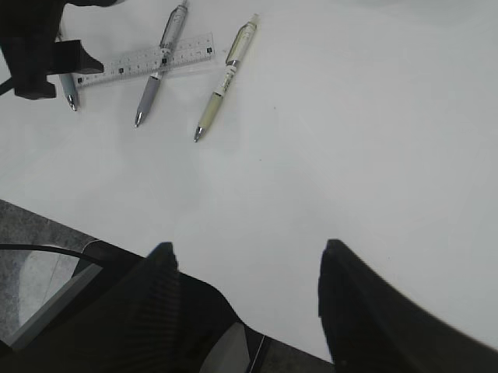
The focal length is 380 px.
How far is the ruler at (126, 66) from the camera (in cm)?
42.0
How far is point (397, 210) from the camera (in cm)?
37.2
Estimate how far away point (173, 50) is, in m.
0.411
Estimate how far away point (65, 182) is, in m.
0.411
